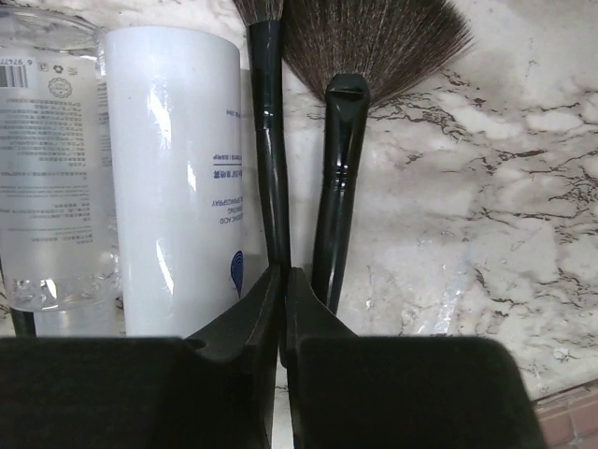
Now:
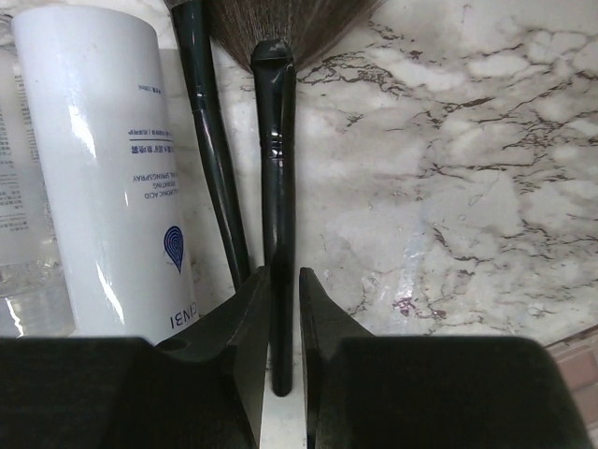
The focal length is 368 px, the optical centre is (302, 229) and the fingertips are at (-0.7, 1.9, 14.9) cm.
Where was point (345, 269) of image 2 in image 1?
[387, 301]
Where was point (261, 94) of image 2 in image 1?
[331, 124]
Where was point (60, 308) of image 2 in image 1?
[105, 322]
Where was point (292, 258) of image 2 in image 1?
[340, 287]
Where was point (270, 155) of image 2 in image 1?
[333, 185]
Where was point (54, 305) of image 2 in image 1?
[100, 319]
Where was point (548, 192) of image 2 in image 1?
[585, 244]
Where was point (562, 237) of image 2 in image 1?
[593, 287]
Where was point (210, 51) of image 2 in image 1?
[281, 75]
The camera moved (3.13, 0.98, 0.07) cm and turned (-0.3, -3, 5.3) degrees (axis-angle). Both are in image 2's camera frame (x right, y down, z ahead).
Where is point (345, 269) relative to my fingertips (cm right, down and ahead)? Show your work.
In image 1: (387, 301)
Lens distortion: small
Corrected for the turn = (387, 301) rotated by (0.3, 3, -5.3) degrees = (414, 291)
Disparity in x = 414 - 345 = 69 px
Pixels from centre = 414 - 302 = 112 px
Depth = (focal length * move right - pixels from centre * move ahead) / disparity = (368 * 3.13 - 112 * 0.07) / 69 = (1151.84 - 7.84) / 69 = 1144 / 69 = 16.6 cm
Right of the camera = (x - centre x) * depth / focal length = (345 - 302) * 16.6 / 368 = 1.9 cm
Down from the camera = (y - centre y) * depth / focal length = (269 - 229) * 16.6 / 368 = 1.8 cm
From the fingertips = (right, down, depth) - fingertips = (1.9, 1.8, 16.6) - (-0.7, 1.9, 14.9) = (2.6, -0.1, 1.7) cm
Would closing now pinch that exact spot? maybe
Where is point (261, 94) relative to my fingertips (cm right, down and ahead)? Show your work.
In image 1: (331, 124)
Lens distortion: small
Corrected for the turn = (331, 124) rotated by (0.3, 3, -5.3) degrees = (341, 118)
Disparity in x = 341 - 261 = 80 px
Pixels from centre = 341 - 302 = 39 px
Depth = (focal length * move right - pixels from centre * move ahead) / disparity = (368 * 3.13 - 39 * 0.07) / 80 = (1151.84 - 2.73) / 80 = 1149.11 / 80 = 14.4 cm
Right of the camera = (x - centre x) * depth / focal length = (261 - 302) * 14.4 / 368 = -1.6 cm
Down from the camera = (y - centre y) * depth / focal length = (94 - 229) * 14.4 / 368 = -5.3 cm
From the fingertips = (right, down, depth) - fingertips = (-1.6, -5.3, 14.4) - (-0.7, 1.9, 14.9) = (-0.9, -7.2, -0.5) cm
Would closing now pinch that exact spot? no
